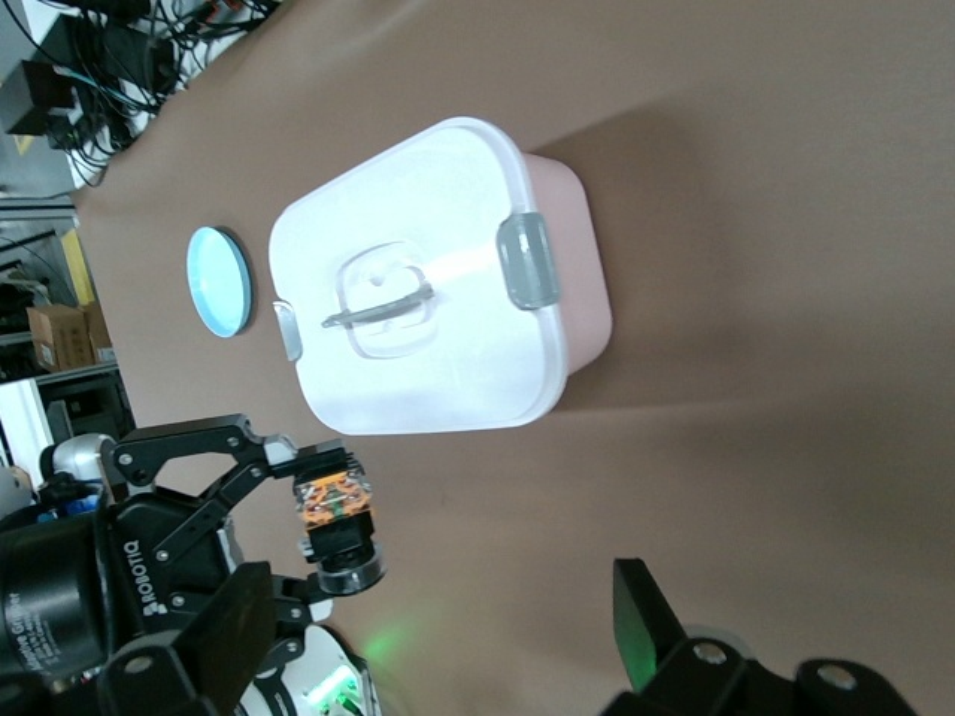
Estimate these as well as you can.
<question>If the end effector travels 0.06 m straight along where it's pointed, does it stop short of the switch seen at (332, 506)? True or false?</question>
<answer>True.</answer>
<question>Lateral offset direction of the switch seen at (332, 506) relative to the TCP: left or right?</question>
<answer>Left.</answer>
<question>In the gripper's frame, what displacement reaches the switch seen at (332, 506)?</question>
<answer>Left by 0.063 m; down by 0.029 m; forward by 0.125 m.</answer>
